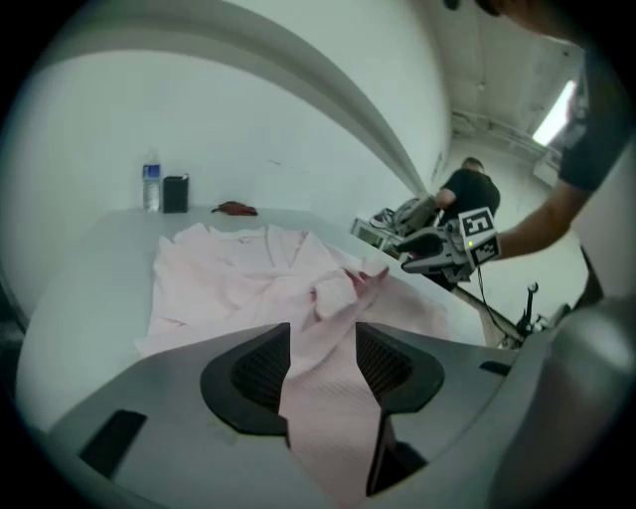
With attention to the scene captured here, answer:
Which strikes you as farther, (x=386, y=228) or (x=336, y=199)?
(x=386, y=228)

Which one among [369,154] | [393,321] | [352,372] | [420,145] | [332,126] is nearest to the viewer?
[352,372]

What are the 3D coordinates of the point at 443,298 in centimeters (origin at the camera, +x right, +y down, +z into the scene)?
(41.9, 15.5, 41.5)

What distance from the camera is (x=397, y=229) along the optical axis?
1.16 m

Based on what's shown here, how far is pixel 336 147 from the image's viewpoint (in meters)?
0.80

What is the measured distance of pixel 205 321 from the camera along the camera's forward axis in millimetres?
155

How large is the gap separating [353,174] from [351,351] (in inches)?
44.03

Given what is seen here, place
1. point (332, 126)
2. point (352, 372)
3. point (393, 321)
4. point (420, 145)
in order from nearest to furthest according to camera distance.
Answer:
point (352, 372) < point (393, 321) < point (332, 126) < point (420, 145)

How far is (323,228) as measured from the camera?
2.291 ft

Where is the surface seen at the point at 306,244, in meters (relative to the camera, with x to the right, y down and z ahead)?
(-0.043, -0.028, 0.461)

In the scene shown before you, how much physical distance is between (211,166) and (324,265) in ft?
1.92

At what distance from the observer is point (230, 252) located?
317mm

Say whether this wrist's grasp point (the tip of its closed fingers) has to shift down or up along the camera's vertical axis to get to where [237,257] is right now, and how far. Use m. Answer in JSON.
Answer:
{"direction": "up", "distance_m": 0.043}

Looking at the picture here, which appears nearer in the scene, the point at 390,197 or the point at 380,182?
the point at 380,182

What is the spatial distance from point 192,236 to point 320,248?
357mm

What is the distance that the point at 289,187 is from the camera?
2.480ft

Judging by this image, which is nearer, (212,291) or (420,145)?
(212,291)

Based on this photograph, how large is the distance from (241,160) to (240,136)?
3.92 inches

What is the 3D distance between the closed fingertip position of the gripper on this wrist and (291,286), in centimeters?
15.7

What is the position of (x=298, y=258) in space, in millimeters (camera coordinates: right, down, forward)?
(-55, 15, 374)

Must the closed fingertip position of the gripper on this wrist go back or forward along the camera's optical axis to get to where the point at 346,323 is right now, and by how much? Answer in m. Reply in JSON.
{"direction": "forward", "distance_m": 0.105}

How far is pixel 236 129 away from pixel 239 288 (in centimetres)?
62.3

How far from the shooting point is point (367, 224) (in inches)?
50.60

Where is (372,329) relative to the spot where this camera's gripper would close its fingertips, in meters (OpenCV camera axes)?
(0.023, -0.008, -0.029)

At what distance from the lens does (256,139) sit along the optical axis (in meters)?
0.52

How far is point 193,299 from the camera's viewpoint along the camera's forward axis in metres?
0.17

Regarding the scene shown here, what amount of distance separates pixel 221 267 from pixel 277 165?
60.2 centimetres
